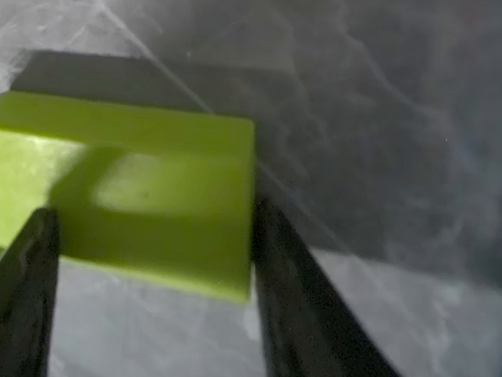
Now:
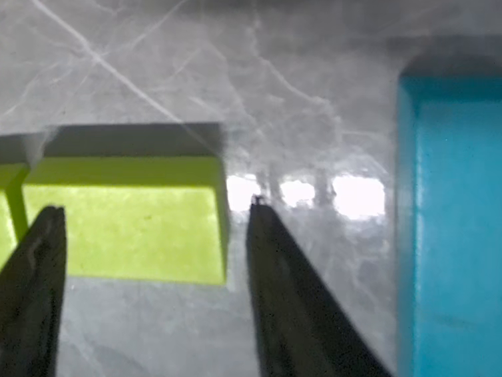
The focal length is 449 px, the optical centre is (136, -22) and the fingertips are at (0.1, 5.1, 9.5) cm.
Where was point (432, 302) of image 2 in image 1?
out of view
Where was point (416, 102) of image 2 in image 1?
out of view
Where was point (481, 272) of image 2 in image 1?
out of view
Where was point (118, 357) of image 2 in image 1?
out of view
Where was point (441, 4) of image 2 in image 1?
out of view
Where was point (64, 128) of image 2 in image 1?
[47, 95]
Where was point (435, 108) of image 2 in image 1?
out of view
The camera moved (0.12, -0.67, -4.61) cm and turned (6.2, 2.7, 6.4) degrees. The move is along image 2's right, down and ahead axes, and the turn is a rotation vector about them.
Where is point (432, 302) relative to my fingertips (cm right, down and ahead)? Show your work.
In image 1: out of view, so can't triangulate
Estimated depth ≈ 11.6 cm
Right of the camera ≈ 7.6 cm
Down from the camera ≈ 7.8 cm
From the fingertips = (right, down, depth) - fingertips = (7.6, 7.8, 11.6) - (0.1, 5.1, 9.5) = (7.5, 2.7, 2.1) cm
Between the fingers? no
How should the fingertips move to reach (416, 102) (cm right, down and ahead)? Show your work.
In image 1: out of view, so can't triangulate
Estimated depth ≈ 11.1 cm
Right of the camera ≈ 6.9 cm
Down from the camera ≈ 2.9 cm
From the fingertips = (right, down, depth) - fingertips = (6.9, 2.9, 11.1) - (0.1, 5.1, 9.5) = (6.8, -2.2, 1.6) cm
Between the fingers? no
